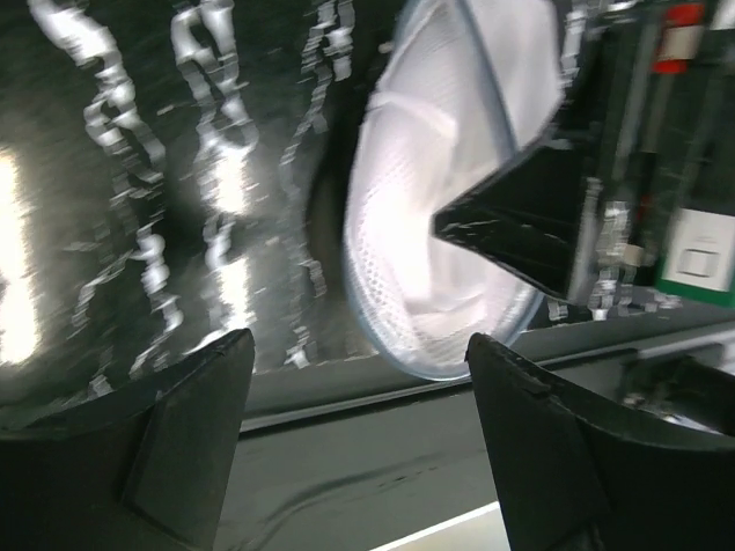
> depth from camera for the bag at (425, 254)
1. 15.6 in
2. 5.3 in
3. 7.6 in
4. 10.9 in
4
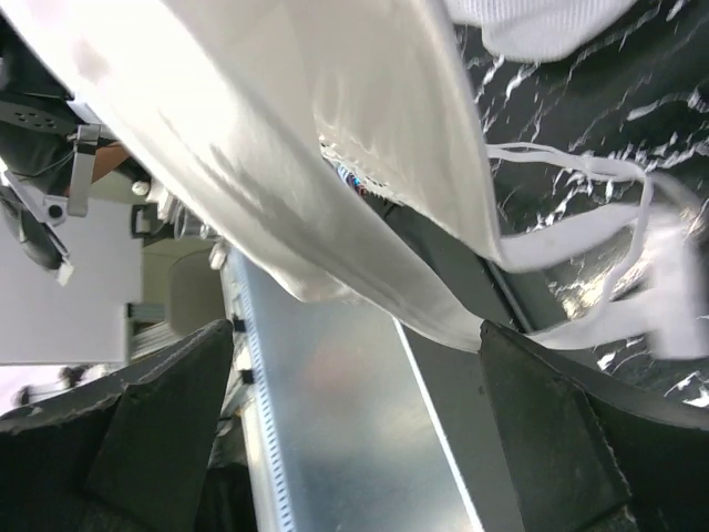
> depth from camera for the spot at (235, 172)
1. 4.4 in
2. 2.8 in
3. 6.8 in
1
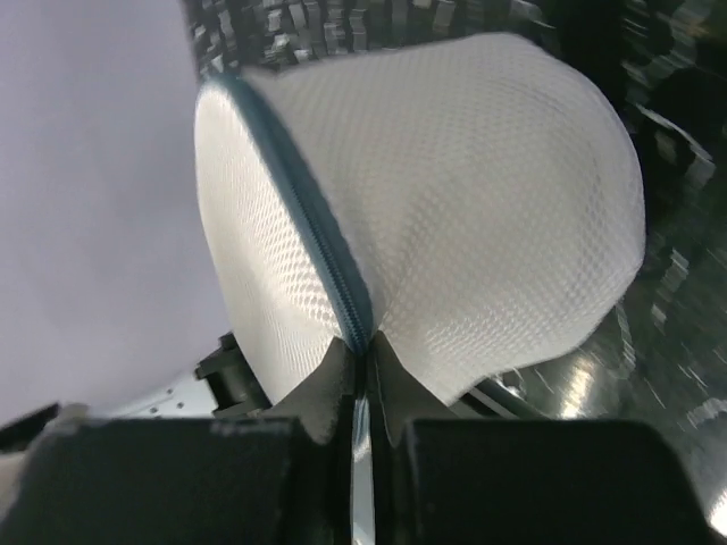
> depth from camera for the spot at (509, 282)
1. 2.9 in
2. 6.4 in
2
